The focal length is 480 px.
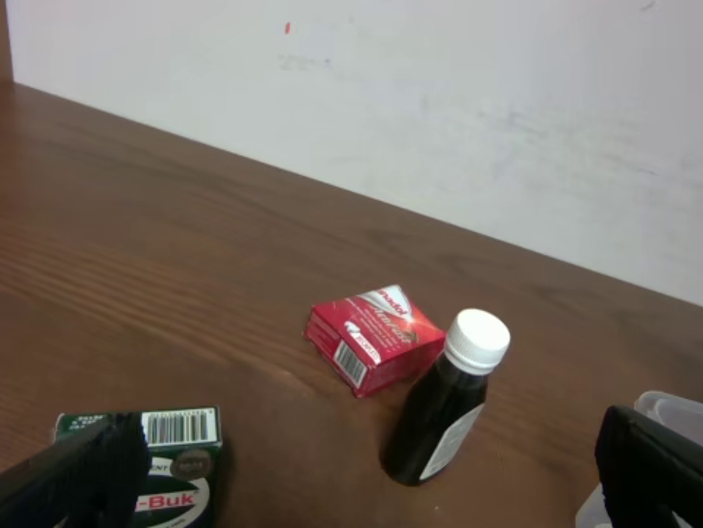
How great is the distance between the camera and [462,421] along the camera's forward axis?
262 mm

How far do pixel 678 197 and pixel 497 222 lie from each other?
0.212 meters

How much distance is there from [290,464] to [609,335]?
0.379 m

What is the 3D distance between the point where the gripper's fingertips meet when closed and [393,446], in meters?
0.203

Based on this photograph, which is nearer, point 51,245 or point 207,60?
point 51,245

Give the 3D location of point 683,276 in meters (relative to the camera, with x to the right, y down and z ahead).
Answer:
(0.428, 0.016, 0.599)

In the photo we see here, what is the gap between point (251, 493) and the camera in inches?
10.09

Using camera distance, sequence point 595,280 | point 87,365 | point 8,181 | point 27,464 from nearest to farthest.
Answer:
point 27,464 → point 87,365 → point 8,181 → point 595,280

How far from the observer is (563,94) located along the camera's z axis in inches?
20.98

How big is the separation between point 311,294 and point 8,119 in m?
0.448

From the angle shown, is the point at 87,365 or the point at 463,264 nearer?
the point at 87,365

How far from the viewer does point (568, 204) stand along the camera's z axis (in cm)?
58.8

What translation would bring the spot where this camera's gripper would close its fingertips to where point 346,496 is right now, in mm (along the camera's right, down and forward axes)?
(-4, 97, 173)

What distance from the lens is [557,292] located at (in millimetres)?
546

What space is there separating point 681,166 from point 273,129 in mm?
499

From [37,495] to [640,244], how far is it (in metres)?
0.670

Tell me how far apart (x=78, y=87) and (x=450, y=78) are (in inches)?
20.00

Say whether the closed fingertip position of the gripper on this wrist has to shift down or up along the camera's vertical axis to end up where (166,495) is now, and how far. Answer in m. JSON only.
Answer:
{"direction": "down", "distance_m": 0.069}

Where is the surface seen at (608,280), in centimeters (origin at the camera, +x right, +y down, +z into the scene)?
(33.3, 2.2, 60.6)

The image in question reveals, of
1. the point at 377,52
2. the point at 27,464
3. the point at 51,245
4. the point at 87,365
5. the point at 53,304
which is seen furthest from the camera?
the point at 377,52

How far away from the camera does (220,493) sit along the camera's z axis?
0.828 feet

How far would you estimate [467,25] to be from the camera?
523 mm

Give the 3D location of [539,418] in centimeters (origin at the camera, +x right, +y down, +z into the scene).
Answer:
(14.5, 11.9, 36.1)

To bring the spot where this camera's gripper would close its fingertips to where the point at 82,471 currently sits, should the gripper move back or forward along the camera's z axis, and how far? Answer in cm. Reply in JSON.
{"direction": "back", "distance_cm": 1.9}

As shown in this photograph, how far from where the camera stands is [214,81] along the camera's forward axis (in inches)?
24.27

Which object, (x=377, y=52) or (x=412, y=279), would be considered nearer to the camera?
(x=412, y=279)

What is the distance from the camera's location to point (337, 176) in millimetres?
639
